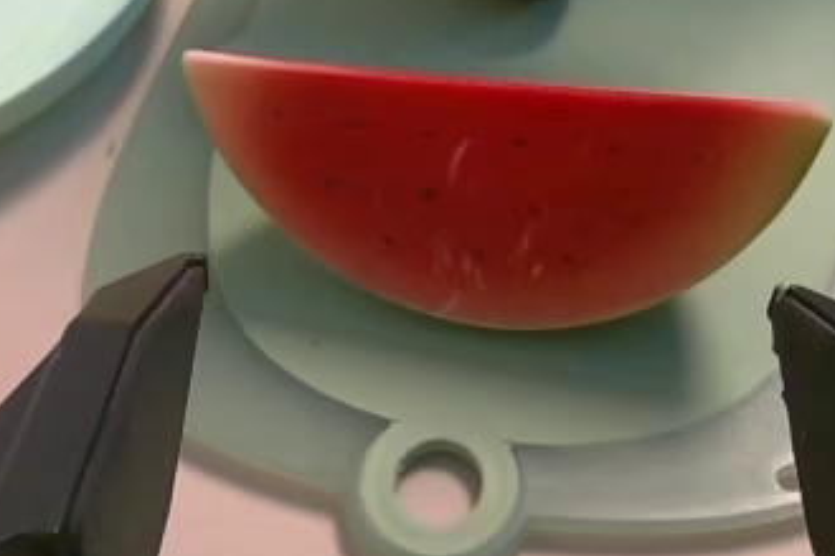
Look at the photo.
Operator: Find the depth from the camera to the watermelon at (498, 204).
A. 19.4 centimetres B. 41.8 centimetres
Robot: A
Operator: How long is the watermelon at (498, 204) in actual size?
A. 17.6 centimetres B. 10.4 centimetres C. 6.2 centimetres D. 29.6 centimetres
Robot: B
